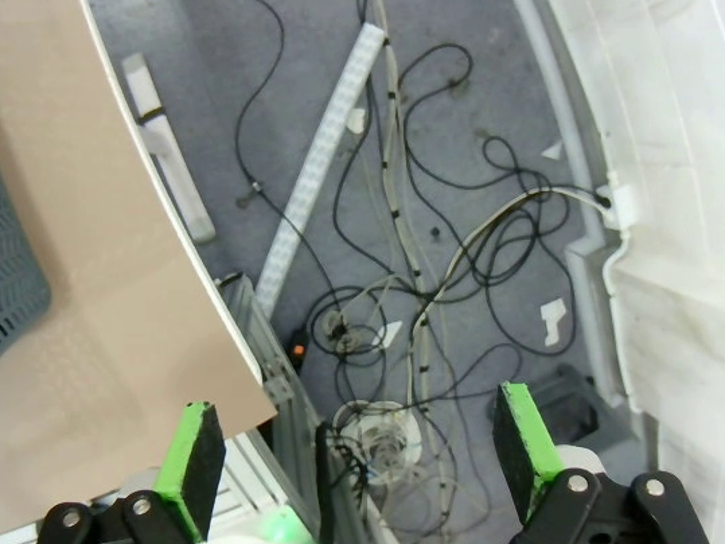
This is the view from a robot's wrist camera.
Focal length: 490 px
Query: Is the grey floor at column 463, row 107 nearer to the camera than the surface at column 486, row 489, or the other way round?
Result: the grey floor at column 463, row 107
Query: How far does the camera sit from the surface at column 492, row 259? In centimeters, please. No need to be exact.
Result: about 135 cm
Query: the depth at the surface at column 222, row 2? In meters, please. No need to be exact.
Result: about 1.09 m
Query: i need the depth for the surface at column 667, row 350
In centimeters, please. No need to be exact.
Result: about 116 cm
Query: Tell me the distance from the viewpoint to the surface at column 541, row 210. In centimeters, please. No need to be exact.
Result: about 135 cm
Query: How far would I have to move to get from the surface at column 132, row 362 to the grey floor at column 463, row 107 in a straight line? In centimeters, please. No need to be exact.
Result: about 112 cm
